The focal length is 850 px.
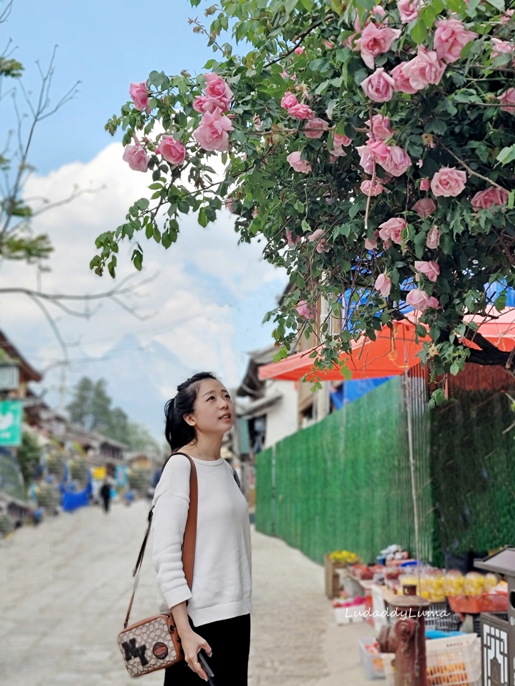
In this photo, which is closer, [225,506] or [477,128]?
[477,128]

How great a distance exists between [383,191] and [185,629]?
1.59m

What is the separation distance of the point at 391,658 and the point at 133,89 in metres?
4.59

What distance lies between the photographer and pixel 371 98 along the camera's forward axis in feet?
7.72

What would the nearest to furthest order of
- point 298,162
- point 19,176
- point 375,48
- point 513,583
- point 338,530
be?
point 375,48 < point 298,162 < point 513,583 < point 19,176 < point 338,530

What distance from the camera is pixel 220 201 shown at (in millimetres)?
3219

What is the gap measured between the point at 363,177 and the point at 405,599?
3358mm

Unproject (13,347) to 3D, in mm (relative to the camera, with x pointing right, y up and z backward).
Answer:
(-11438, -204, -39906)

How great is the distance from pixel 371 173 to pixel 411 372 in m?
2.52

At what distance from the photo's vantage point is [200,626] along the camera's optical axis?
116 inches

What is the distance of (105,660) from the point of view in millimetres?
7457

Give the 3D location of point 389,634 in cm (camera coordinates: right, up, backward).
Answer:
(85, -188, -550)

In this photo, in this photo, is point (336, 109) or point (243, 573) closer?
point (336, 109)

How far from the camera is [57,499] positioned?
145ft

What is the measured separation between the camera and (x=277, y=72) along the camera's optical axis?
288 centimetres

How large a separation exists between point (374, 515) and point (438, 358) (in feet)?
22.9

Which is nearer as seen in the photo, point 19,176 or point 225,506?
point 225,506

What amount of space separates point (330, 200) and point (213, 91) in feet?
1.97

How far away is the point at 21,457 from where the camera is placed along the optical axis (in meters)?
36.6

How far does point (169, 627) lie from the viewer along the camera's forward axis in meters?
2.90

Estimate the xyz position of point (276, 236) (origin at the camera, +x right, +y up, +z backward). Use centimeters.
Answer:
(7, 42, -332)

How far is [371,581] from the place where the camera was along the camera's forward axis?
8414 mm

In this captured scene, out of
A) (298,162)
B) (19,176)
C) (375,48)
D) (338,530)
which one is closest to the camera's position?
(375,48)
